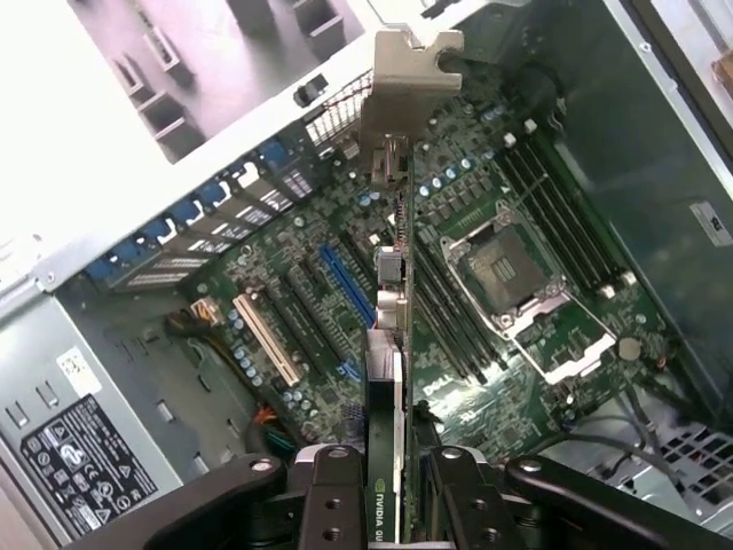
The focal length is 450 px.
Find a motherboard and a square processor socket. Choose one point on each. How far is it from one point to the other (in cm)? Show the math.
Motherboard: at (538, 321), depth: about 37.8 cm
Square processor socket: at (502, 266), depth: about 37.8 cm
Difference in the image plane: about 5.6 cm
Depth difference = 37.8 - 37.8 = 0.0 cm
Straight-line distance = sqrt(difference in the image plane^2 + depth difference^2) = sqrt(5.6^2 + 0.0^2) = 5.6 cm
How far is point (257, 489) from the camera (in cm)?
9.1
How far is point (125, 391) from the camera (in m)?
0.24
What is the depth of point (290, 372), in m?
0.37
